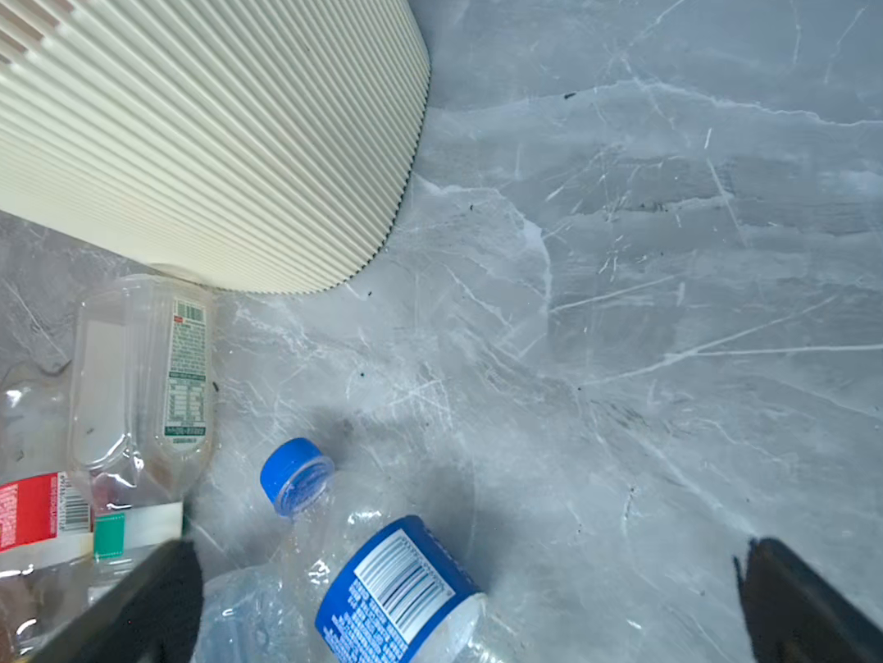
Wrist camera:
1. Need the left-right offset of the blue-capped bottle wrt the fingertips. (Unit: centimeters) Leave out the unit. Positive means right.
-2.7
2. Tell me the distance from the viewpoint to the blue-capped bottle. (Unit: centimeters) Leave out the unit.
20.6
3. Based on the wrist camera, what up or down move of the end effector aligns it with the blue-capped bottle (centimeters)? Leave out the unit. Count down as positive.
11.5
